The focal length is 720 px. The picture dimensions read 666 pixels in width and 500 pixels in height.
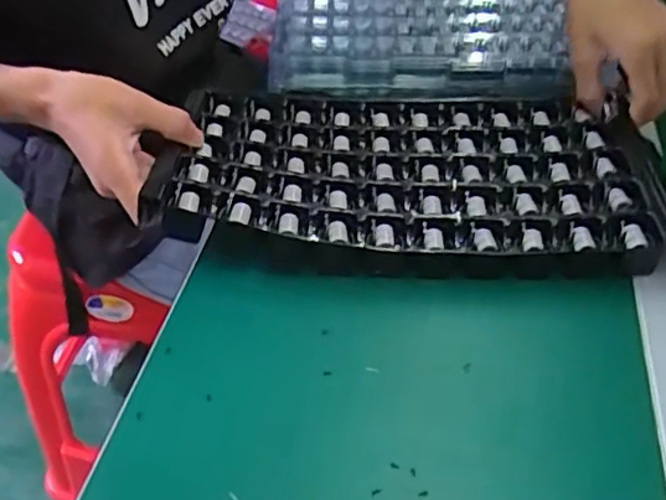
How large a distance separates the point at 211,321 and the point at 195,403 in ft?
0.18

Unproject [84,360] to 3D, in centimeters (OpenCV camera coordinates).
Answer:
(-44.0, 19.6, 127.8)

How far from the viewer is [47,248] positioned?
83.7cm

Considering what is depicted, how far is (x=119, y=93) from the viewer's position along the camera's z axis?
19.78 inches

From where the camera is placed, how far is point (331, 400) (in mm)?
412

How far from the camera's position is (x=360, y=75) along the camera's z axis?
0.64m

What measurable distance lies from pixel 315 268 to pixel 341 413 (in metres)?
0.11

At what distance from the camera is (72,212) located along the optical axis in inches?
28.85

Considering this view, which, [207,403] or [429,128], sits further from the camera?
[429,128]

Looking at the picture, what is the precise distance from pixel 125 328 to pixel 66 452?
0.900ft

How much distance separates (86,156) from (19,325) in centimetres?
50.3

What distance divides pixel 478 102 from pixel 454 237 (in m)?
0.17

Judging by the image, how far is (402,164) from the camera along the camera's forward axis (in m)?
0.54

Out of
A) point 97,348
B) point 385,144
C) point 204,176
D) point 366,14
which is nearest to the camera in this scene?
point 204,176

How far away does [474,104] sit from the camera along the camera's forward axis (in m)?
0.61

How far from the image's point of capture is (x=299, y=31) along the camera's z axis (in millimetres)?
691

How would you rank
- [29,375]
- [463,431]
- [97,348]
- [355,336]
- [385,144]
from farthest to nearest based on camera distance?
[97,348]
[29,375]
[385,144]
[355,336]
[463,431]

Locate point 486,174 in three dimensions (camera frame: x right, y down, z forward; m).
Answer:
(0.115, -0.057, 0.537)

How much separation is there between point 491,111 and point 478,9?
189 mm

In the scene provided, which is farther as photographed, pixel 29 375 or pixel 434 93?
pixel 29 375

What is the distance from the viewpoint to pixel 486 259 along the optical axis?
1.531ft

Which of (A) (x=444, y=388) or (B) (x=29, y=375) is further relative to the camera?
(B) (x=29, y=375)

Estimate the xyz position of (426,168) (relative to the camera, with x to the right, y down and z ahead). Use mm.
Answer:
(70, -61, 537)
